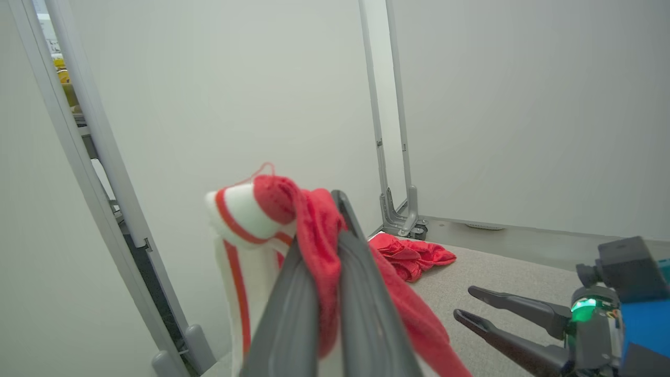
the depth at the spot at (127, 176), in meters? 0.529 m
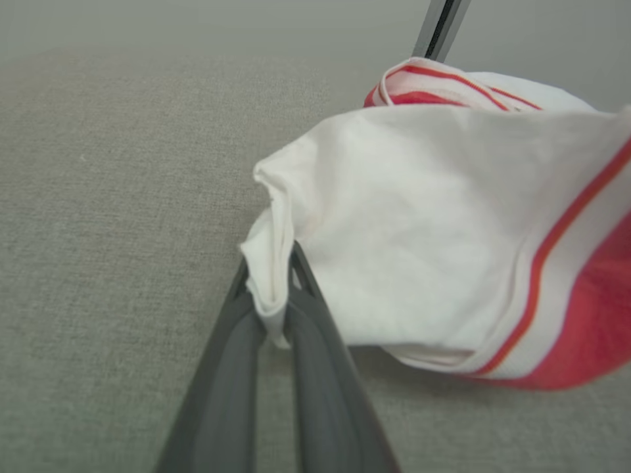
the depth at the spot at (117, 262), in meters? 0.137 m
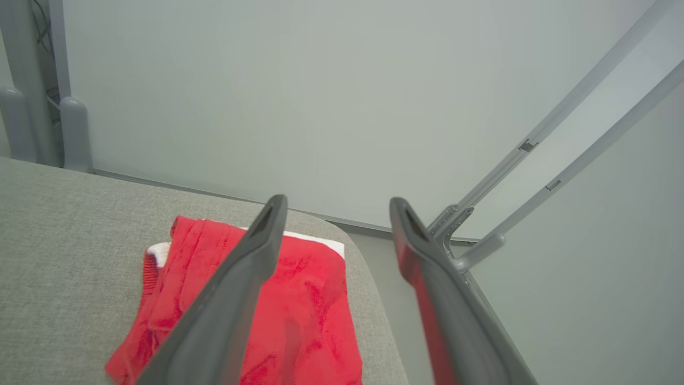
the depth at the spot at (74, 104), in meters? 0.422 m
